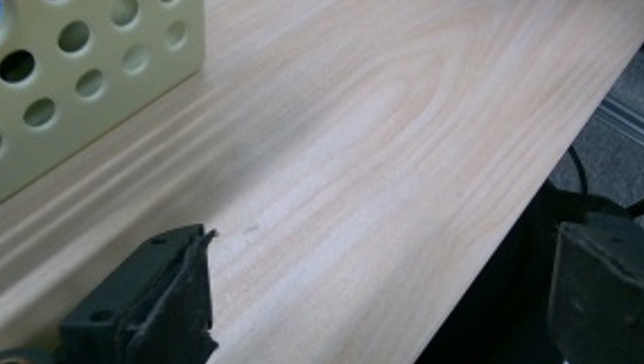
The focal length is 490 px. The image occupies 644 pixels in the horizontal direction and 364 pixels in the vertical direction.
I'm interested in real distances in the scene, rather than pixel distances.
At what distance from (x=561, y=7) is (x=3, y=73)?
0.225m

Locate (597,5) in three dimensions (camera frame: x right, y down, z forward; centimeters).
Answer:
(13.4, -8.5, 23.7)

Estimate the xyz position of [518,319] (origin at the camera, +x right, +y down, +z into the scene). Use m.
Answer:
(0.091, 0.064, 0.219)

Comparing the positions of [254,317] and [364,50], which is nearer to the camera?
[254,317]

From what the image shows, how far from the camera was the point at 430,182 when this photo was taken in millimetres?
161

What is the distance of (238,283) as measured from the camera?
132 mm

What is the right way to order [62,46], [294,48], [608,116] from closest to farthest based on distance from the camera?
1. [62,46]
2. [294,48]
3. [608,116]

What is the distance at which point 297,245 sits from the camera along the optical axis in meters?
0.141

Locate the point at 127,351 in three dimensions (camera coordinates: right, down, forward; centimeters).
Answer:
(-2.5, 2.2, 6.3)

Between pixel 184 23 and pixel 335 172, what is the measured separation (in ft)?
0.210

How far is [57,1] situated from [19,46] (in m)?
0.013

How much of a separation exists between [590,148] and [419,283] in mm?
1073

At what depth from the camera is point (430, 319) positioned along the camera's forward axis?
0.133 meters

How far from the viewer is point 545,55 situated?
20.9cm

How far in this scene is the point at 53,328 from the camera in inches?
4.68

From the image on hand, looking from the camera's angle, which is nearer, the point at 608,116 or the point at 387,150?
the point at 387,150

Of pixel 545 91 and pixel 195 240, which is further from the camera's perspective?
pixel 545 91

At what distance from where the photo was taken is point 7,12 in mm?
105

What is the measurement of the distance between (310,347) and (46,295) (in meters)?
0.068

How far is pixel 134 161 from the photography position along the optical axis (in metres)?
0.150

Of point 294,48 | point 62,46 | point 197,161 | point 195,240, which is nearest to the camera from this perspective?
point 195,240

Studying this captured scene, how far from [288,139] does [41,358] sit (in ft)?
0.361

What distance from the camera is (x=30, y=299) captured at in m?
0.122
